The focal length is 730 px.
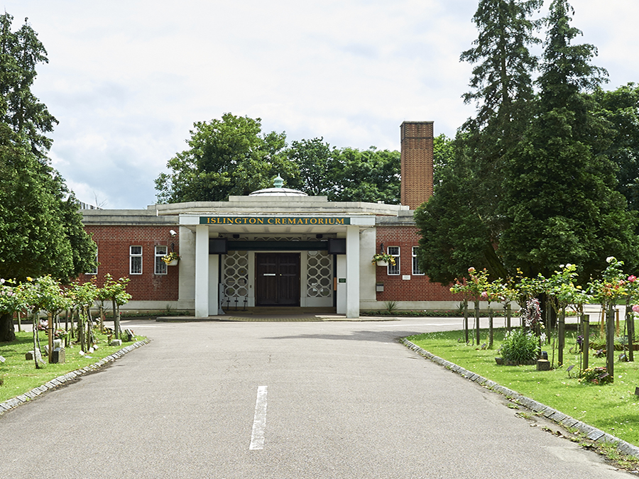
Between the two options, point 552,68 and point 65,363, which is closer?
point 65,363

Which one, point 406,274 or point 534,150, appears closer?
point 534,150

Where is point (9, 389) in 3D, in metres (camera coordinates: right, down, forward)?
(-5.03, 2.43, 11.57)

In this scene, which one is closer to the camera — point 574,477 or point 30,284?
point 574,477

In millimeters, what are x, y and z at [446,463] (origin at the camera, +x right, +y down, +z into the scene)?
(1150, 2023, 6645)

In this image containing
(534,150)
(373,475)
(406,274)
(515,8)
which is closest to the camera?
(373,475)

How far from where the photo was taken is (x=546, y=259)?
21.8 meters

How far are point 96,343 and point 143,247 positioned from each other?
16.5 metres

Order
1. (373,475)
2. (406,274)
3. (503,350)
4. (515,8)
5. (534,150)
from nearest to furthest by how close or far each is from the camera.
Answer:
(373,475) < (503,350) < (534,150) < (515,8) < (406,274)

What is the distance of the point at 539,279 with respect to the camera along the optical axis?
18142 millimetres

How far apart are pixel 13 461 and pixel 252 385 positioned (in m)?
5.01

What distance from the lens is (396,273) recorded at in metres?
37.8

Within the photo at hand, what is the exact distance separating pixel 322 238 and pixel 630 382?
1048 inches

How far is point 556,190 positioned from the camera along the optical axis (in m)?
22.6

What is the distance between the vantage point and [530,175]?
894 inches

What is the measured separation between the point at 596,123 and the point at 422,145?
718 inches

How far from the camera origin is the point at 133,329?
26869mm

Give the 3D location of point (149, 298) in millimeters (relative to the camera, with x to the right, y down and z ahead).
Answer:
(-8669, 3007, 36700)

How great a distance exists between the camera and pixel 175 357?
1654cm

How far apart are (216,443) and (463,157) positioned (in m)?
22.0

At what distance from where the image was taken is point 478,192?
87.5ft

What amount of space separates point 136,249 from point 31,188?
56.6 ft

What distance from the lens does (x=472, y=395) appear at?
36.7ft
